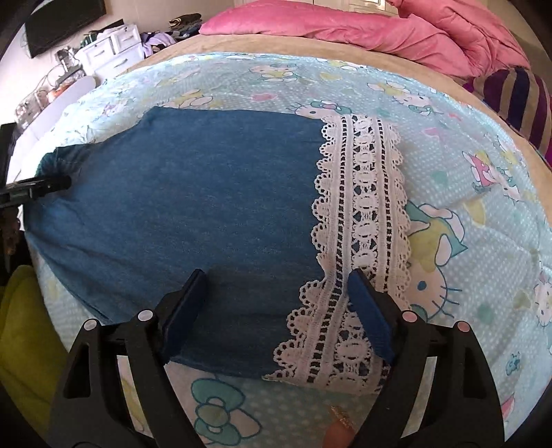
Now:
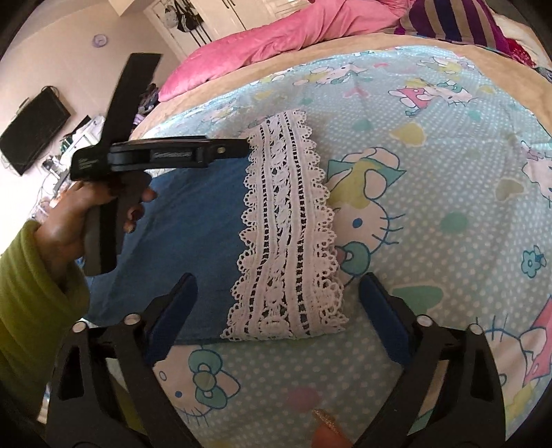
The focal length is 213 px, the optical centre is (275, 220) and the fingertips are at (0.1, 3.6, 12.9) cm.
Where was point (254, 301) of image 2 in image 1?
[324, 348]
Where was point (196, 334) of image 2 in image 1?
[220, 363]
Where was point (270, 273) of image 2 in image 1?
[343, 322]
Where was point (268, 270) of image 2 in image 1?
[341, 318]
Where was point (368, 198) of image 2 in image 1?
[435, 264]
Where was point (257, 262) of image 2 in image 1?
[325, 302]
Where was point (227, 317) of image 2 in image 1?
[273, 352]
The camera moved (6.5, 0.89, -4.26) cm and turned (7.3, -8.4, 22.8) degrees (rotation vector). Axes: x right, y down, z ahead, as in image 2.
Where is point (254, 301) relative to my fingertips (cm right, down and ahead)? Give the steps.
Match in image 1: (324, 348)
Lens distortion: too large to triangulate
Depth by eye ≈ 11.2 cm
Right of the camera ≈ -1.2 cm
Down from the camera ≈ 4.6 cm
From the fingertips = (right, down, depth) − fingertips = (-1.2, 4.6, 11.2) − (0.1, 3.6, 12.9) = (-1.3, 1.0, -1.7) cm
Between the fingers? yes
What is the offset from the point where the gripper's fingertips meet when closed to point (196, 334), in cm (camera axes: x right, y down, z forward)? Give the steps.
Match in image 1: (220, 363)
Lens distortion: too large to triangulate
Depth by eye ≈ 11.9 cm
Right of the camera ≈ -5.2 cm
Down from the camera ≈ 7.5 cm
From the fingertips = (right, down, depth) − fingertips = (-5.2, 7.5, 11.9) − (0.1, 3.6, 12.9) = (-5.3, 3.9, -1.0) cm
Between the fingers? no
